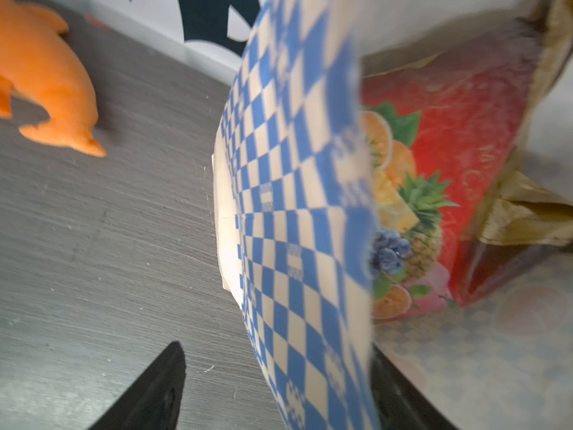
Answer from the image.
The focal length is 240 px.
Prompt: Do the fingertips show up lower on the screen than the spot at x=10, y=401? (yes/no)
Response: no

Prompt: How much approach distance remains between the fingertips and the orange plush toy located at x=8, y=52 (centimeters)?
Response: 16.8

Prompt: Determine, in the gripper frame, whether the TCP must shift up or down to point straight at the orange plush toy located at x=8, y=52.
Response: up

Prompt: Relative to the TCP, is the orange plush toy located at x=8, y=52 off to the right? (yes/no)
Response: no

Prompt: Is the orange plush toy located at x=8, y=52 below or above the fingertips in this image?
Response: above

